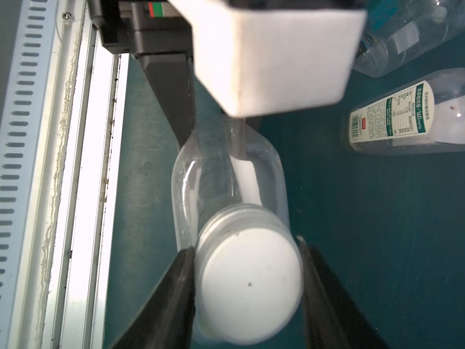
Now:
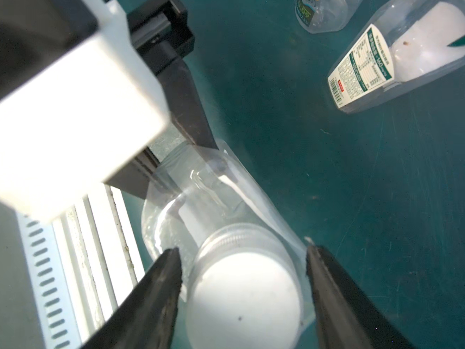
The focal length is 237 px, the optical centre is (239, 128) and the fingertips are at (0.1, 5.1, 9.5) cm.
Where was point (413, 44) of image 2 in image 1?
[459, 112]
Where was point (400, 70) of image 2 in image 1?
[436, 129]
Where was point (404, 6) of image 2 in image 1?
[458, 78]
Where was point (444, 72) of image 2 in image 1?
[461, 149]
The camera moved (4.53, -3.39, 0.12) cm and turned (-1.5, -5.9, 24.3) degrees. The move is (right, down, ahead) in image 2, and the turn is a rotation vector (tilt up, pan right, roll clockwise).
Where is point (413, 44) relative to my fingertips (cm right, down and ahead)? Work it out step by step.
Same point in image 1: (459, 112)
Lens distortion: small
Corrected for the turn = (459, 112) rotated by (1.5, 5.9, -24.3) degrees = (479, -1)
Disparity in x = 479 - 413 = 66 px
Pixels from centre = 479 - 239 = 240 px
Depth = (focal length * move right - pixels from centre * move ahead) / disparity = (237 * 4.53 - 240 * 0.12) / 66 = (1073.61 - 28.8) / 66 = 1044.81 / 66 = 15.8 cm
Right of the camera ~ 11.6 cm
Down from the camera ~ -5.1 cm
Offset = (right, down, depth) - fingertips = (11.6, -5.1, 15.8) - (0.1, 5.1, 9.5) = (11.5, -10.2, 6.3) cm
If I closed now, would that point be between the fingertips? no
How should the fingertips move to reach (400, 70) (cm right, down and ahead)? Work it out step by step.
Same point in image 1: (436, 129)
Lens distortion: small
Corrected for the turn = (436, 129) rotated by (1.5, 5.9, -24.3) degrees = (461, 28)
Disparity in x = 461 - 400 = 61 px
Pixels from centre = 461 - 239 = 222 px
Depth = (focal length * move right - pixels from centre * move ahead) / disparity = (237 * 4.53 - 222 * 0.12) / 61 = (1073.61 - 26.64) / 61 = 1046.97 / 61 = 17.2 cm
Right of the camera ~ 11.6 cm
Down from the camera ~ -3.8 cm
Offset = (right, down, depth) - fingertips = (11.6, -3.8, 17.2) - (0.1, 5.1, 9.5) = (11.5, -8.9, 7.7) cm
If I closed now, would that point be between the fingertips? no
